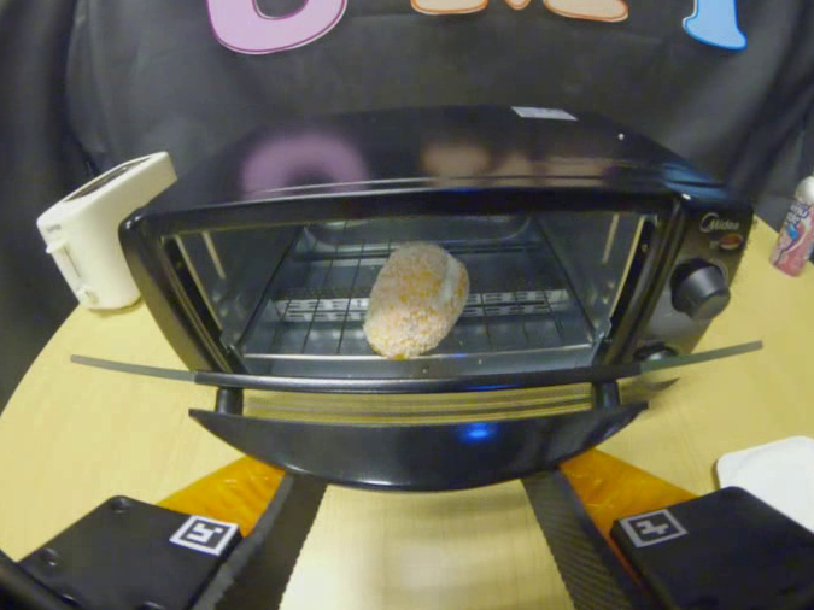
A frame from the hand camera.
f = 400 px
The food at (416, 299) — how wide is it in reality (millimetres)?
54 millimetres
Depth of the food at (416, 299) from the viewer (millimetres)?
219 millimetres
